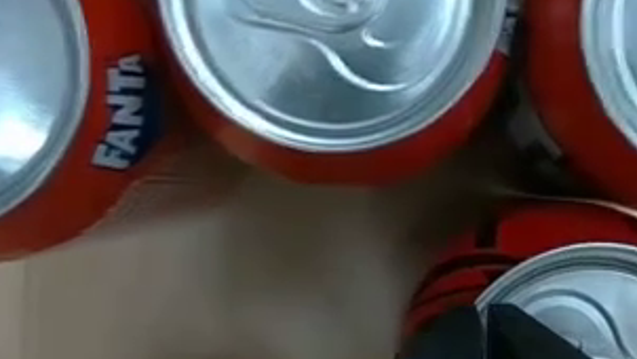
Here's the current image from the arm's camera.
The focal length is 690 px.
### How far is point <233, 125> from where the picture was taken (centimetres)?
approx. 11.6 cm

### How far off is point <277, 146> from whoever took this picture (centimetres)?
approx. 11.5 cm

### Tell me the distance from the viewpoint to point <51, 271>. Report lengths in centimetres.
approx. 28.8 cm

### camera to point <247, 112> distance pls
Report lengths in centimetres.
approx. 11.5 cm

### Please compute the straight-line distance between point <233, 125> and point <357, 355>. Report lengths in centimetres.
approx. 14.0 cm

